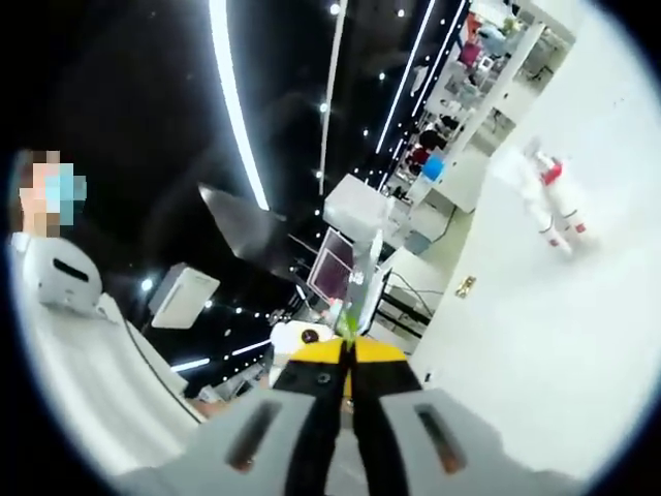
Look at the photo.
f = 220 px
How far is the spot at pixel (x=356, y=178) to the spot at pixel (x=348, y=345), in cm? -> 555.9cm
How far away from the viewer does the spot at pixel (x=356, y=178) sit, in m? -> 5.394m
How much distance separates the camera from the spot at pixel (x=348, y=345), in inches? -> 4.1in
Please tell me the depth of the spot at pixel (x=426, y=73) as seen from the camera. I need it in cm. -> 430.5cm
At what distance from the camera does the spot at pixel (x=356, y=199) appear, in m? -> 4.949m
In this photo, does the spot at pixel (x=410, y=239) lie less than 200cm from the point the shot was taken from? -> no
